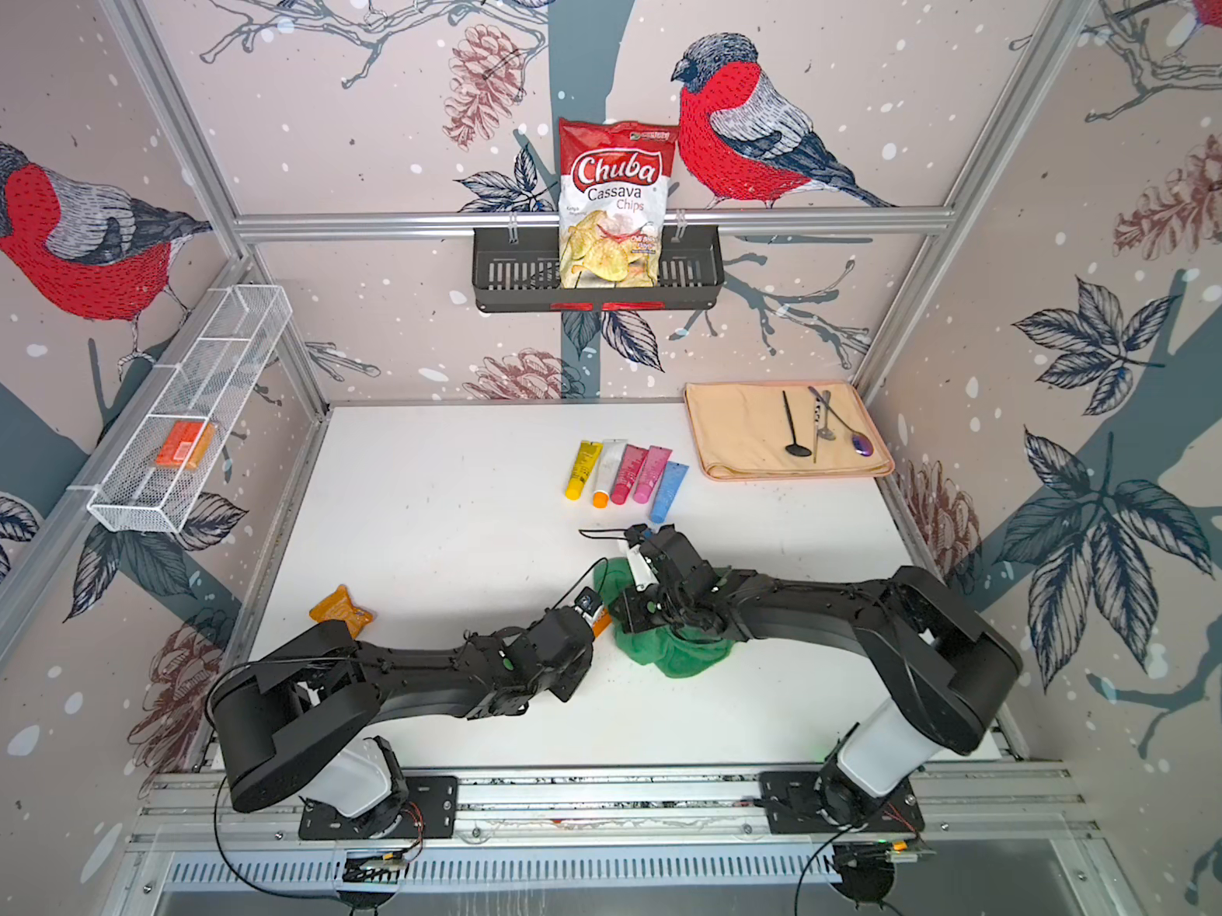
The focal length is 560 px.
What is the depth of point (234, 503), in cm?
97.9
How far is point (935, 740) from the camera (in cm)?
47.5
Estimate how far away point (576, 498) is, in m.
1.06
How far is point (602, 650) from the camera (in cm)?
88.2
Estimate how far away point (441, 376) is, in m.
1.24
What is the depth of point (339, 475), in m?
1.12
